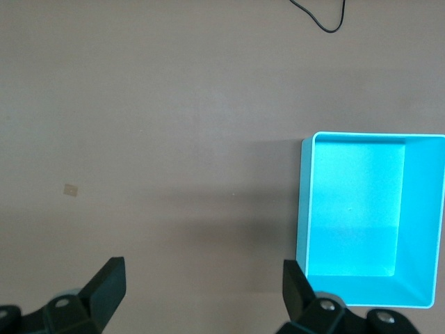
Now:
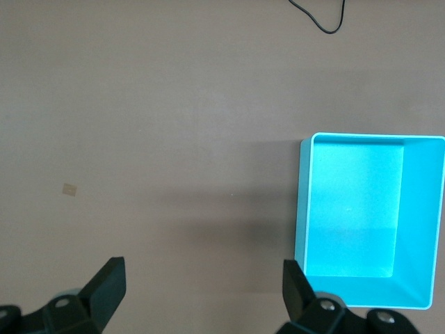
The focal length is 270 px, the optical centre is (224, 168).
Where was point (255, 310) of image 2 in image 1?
[257, 310]
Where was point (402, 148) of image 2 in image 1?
[404, 147]
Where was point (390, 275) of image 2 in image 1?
[392, 274]
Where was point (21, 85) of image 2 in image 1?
[22, 86]
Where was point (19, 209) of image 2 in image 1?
[21, 210]
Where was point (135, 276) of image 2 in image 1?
[136, 276]
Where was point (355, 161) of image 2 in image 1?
[356, 160]
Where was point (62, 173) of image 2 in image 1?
[63, 174]
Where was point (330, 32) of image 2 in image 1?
[331, 31]
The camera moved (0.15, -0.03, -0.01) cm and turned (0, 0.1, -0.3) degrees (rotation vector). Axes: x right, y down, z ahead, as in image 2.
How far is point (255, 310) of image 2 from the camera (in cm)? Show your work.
In image 1: (257, 310)
Lens distortion: small
With the camera's turn undone = (257, 310) rotated by (0, -0.1, 0.3) degrees = (256, 310)
Parallax in x = 256 − 255 = 1 px, too small to triangulate
Depth by eye ≈ 59.9 cm
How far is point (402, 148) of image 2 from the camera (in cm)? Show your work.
In image 1: (404, 147)
Lens distortion: small
With the camera's turn undone = (404, 147) rotated by (0, -0.1, 0.3) degrees = (403, 148)
Parallax in x = 403 − 402 = 1 px, too small to triangulate
Depth by eye ≈ 57.3 cm
